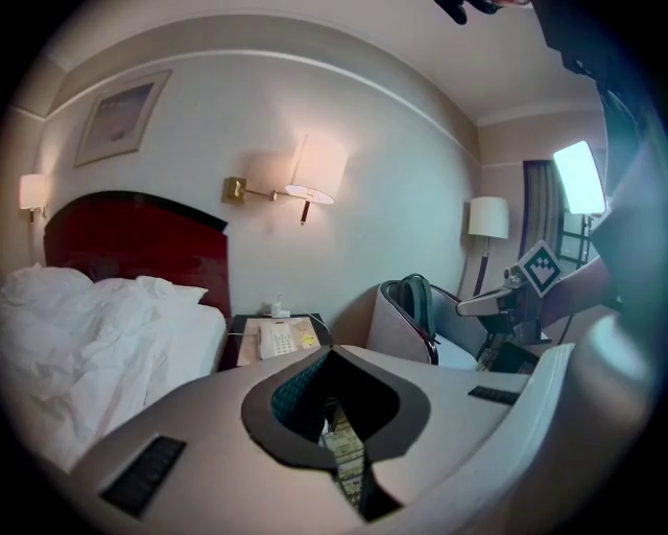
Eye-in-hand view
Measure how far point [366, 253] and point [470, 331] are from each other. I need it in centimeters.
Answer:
94 cm
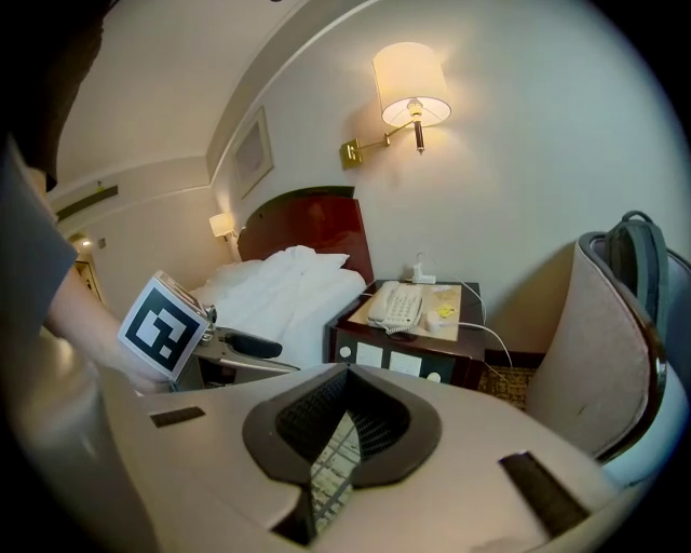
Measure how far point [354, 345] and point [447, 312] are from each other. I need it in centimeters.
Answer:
32 cm
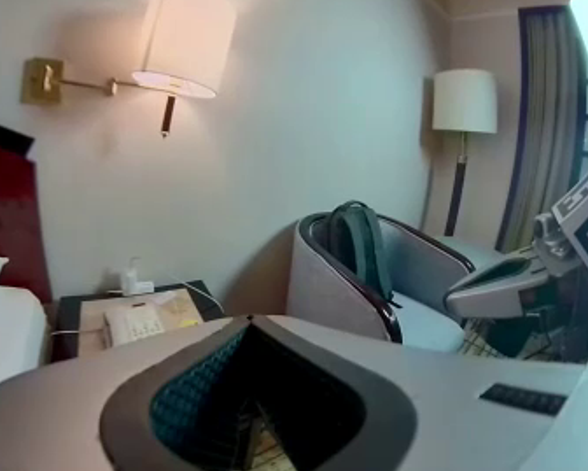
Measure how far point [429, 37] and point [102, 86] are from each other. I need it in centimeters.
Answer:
209 cm
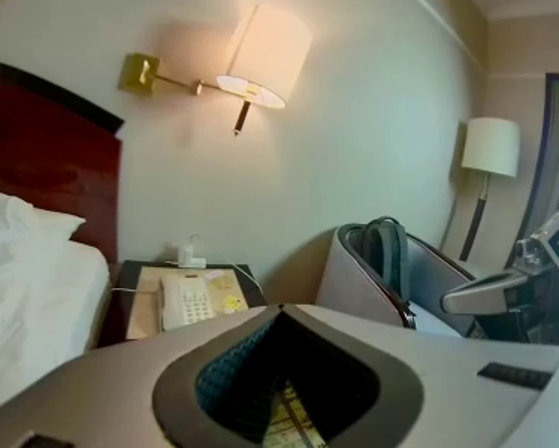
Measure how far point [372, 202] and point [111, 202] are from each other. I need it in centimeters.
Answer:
126 cm
